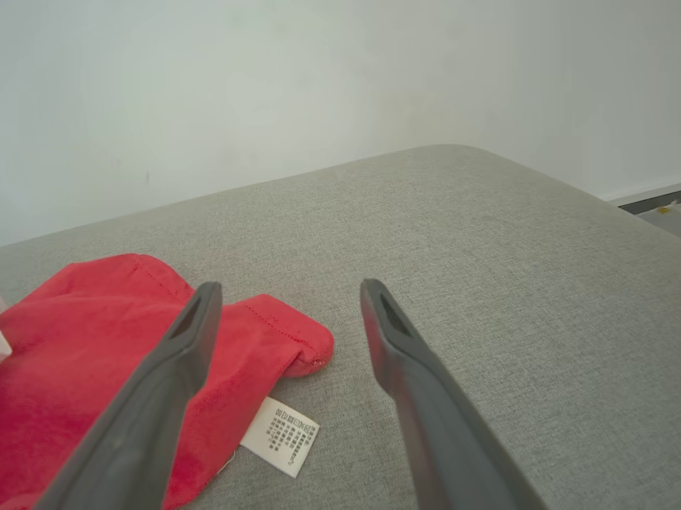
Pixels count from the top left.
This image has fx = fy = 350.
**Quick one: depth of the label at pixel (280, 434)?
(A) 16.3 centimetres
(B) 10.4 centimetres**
(A)

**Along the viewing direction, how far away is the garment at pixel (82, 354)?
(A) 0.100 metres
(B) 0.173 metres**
(B)

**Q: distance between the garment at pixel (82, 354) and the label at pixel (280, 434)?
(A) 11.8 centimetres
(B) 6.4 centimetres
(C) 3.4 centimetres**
(A)

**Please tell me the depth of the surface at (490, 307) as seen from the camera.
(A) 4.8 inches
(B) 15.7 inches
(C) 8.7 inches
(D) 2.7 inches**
(C)

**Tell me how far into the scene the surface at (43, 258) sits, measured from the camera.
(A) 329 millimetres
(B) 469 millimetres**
(A)

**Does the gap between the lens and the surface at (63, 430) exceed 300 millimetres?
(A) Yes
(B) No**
(B)

